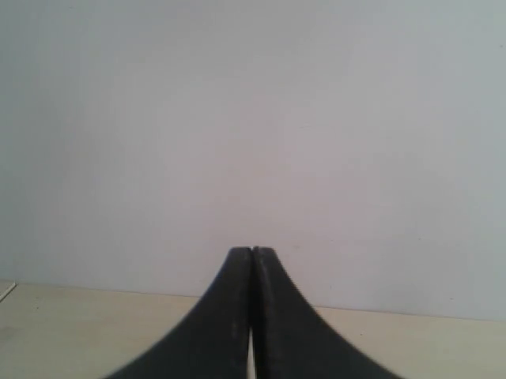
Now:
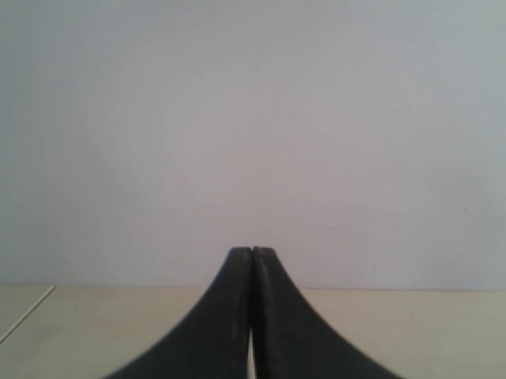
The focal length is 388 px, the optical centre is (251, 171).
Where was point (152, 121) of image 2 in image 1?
[129, 131]
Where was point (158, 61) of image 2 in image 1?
[140, 72]
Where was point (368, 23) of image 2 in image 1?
[349, 59]
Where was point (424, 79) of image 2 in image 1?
[395, 117]
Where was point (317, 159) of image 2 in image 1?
[288, 181]
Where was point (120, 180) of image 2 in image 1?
[91, 184]
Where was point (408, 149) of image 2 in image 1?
[373, 180]
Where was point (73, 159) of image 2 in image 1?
[45, 159]
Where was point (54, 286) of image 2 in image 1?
[15, 281]
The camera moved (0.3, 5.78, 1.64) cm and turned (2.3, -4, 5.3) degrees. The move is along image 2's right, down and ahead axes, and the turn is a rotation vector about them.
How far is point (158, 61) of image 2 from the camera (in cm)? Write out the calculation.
In image 1: (140, 72)
Lens distortion: small
With the camera's turn undone = (140, 72) rotated by (-2.3, 4, -5.3) degrees = (162, 99)
Disparity in y = 99 − 61 = 38 px
Pixels from centre = 99 − 171 = -72 px
Depth = (focal length × move down − pixels from centre × move ahead) ÷ disparity = (388 × 5.78 − (-72) × 1.64) ÷ 38 = (2242.64 − (-118.08)) ÷ 38 = 2360.72 ÷ 38 = 62.1 cm
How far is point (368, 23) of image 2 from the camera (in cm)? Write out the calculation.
In image 1: (349, 59)
Lens distortion: small
With the camera's turn undone = (349, 59) rotated by (-2.3, 4, -5.3) degrees = (367, 64)
Disparity in y = 64 − 23 = 41 px
Pixels from centre = 64 − 171 = -107 px
Depth = (focal length × move down − pixels from centre × move ahead) ÷ disparity = (388 × 5.78 − (-107) × 1.64) ÷ 41 = (2242.64 − (-175.48)) ÷ 41 = 2418.12 ÷ 41 = 59.0 cm
